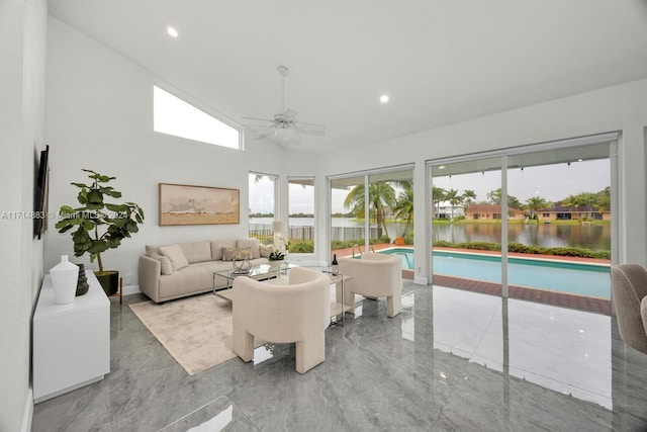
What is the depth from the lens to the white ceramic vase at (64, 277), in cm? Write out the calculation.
Edges: (65, 254), (60, 304)
True size parallel to the image plane ≈ 39.9 cm
Size in the image = √((65 − 60)² + (304 − 254)²) = 50 px
Focal length ≈ 260 px
Distance = focal length × true size ÷ size in the image = 260 × 39.9 ÷ 50 = 207.5 cm
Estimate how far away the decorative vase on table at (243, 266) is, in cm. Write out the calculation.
Edges: (232, 266), (251, 266)
True size parallel to the image plane ≈ 30.2 cm
Size in the image = 251 − 232 = 19 px
Distance = focal length × true size ÷ size in the image = 260 × 30.2 ÷ 19 = 413.3 cm
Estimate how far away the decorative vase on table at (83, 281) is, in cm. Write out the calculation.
Edges: (82, 263), (81, 296)
True size parallel to the image plane ≈ 29.9 cm
Size in the image = √((82 − 81)² + (296 − 263)²) = 33 px
Distance = focal length × true size ÷ size in the image = 260 × 29.9 ÷ 33 = 235.6 cm
